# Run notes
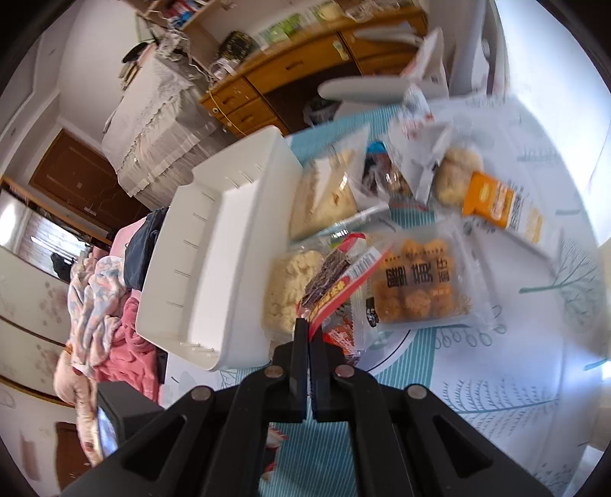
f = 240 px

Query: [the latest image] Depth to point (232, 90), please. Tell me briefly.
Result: Looking through the camera, point (232, 90) is about 0.891 meters away.
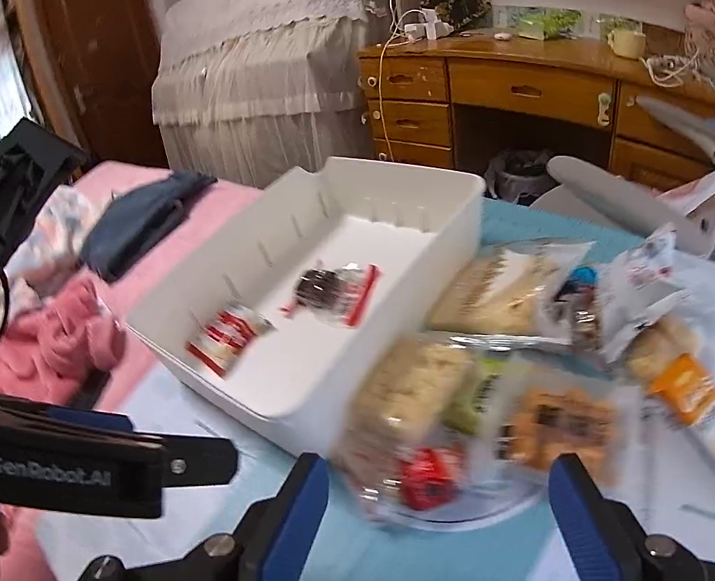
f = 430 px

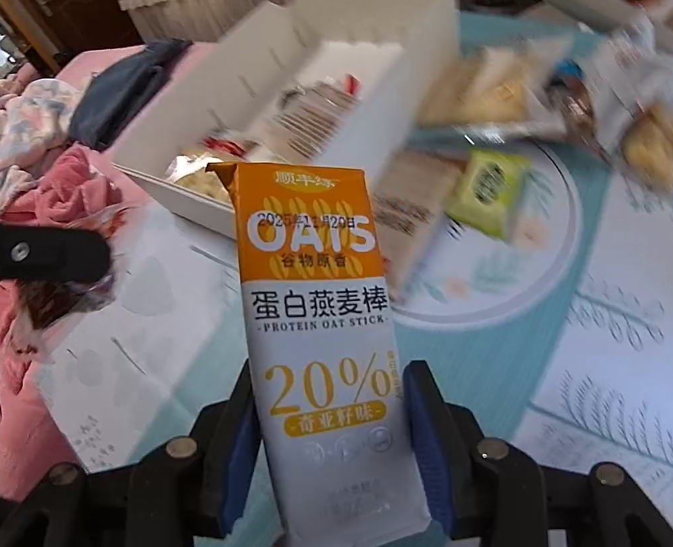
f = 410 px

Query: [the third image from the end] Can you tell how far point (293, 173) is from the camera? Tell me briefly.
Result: The depth of point (293, 173) is 0.314 meters.
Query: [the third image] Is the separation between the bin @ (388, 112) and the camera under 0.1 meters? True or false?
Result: False
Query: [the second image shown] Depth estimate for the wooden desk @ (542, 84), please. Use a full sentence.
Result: The wooden desk @ (542, 84) has a depth from the camera of 0.968 meters.
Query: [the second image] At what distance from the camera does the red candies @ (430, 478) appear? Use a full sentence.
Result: The distance between the lens and the red candies @ (430, 478) is 0.256 meters.
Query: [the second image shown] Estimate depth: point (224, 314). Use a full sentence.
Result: Relative to the camera, point (224, 314) sits at a depth of 0.461 meters.
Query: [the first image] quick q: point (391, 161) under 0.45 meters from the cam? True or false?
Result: True
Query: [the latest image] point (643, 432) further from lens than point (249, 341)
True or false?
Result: True
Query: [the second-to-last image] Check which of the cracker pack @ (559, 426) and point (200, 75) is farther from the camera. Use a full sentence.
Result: Of the cracker pack @ (559, 426) and point (200, 75), the camera is farther from point (200, 75).
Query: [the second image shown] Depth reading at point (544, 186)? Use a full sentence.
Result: The estimated depth of point (544, 186) from the camera is 1.400 meters.
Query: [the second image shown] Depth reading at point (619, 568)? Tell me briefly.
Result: Along the camera's viewing axis, point (619, 568) is 0.059 meters out.
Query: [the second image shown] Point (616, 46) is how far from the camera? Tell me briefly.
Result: Point (616, 46) lies at roughly 0.917 meters from the camera.
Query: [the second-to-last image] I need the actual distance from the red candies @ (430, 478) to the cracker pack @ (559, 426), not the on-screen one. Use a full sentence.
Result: The actual distance between the red candies @ (430, 478) and the cracker pack @ (559, 426) is close to 0.094 meters.
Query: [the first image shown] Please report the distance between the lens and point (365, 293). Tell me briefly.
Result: The picture puts point (365, 293) at a depth of 0.193 meters.
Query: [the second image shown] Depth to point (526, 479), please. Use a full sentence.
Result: Seen from the camera, point (526, 479) lies at a depth of 0.268 meters.
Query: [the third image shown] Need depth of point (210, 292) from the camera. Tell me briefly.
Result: The depth of point (210, 292) is 0.339 meters.
